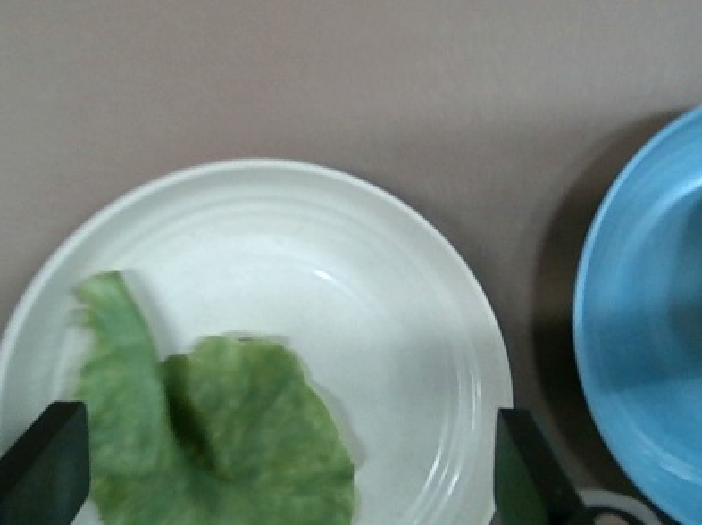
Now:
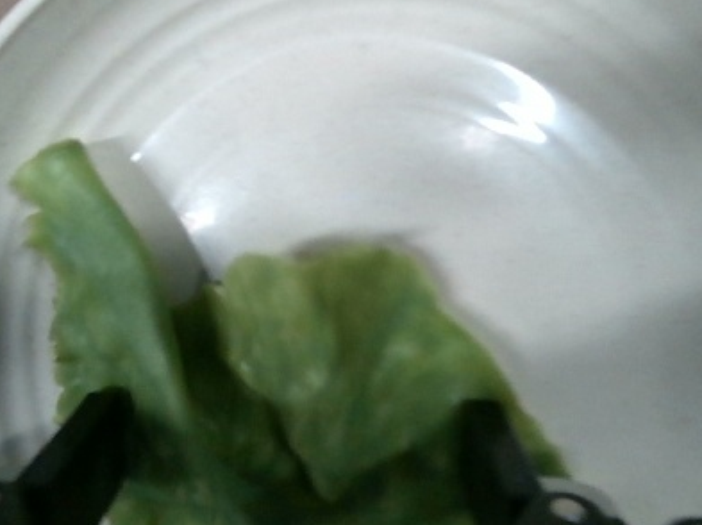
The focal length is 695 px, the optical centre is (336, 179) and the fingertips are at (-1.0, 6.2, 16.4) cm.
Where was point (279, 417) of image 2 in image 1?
[210, 424]
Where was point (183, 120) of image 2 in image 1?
[176, 264]
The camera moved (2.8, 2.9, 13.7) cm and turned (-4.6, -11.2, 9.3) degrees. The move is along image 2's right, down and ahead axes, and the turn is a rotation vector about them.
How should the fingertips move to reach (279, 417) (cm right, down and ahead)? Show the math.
Match in image 1: (210, 424)
Lens distortion: small
With the camera's turn undone = (210, 424) rotated by (4.6, 11.2, -9.3) degrees = (383, 366)
Disparity in x = 383 − 279 = 104 px
Pixels from centre = 383 − 336 = 47 px
Depth = (focal length × move right − pixels from centre × move ahead) ÷ disparity = (695 × 2.8 − 47 × 13.7) ÷ 104 = (1946 − 643.9) ÷ 104 = 1302.1 ÷ 104 = 12.5 cm
Right of the camera = (x − centre x) × depth ÷ focal length = (279 − 336) × 12.5 ÷ 695 = -1.0 cm
Down from the camera = (y − centre y) × depth ÷ focal length = (417 − 179) × 12.5 ÷ 695 = 4.3 cm
Offset = (right, down, depth) − fingertips = (-1.0, 4.3, 12.5) − (-1.0, 6.2, 16.4) = (0.0, -1.9, -3.9) cm
Between the fingers? no
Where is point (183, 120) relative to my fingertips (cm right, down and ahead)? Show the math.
Match in image 1: (176, 264)
Lens distortion: small
With the camera's turn undone = (176, 264) rotated by (4.6, 11.2, -9.3) degrees = (326, 220)
Disparity in x = 326 − 183 = 143 px
Pixels from centre = 326 − 336 = -10 px
Depth = (focal length × move right − pixels from centre × move ahead) ÷ disparity = (695 × 2.8 − (-10) × 13.7) ÷ 143 = (1946 − (-137)) ÷ 143 = 2083 ÷ 143 = 14.6 cm
Right of the camera = (x − centre x) × depth ÷ focal length = (183 − 336) × 14.6 ÷ 695 = -3.2 cm
Down from the camera = (y − centre y) × depth ÷ focal length = (120 − 179) × 14.6 ÷ 695 = -1.2 cm
Offset = (right, down, depth) − fingertips = (-3.2, -1.2, 14.6) − (-1.0, 6.2, 16.4) = (-2.2, -7.4, -1.8) cm
Between the fingers? no
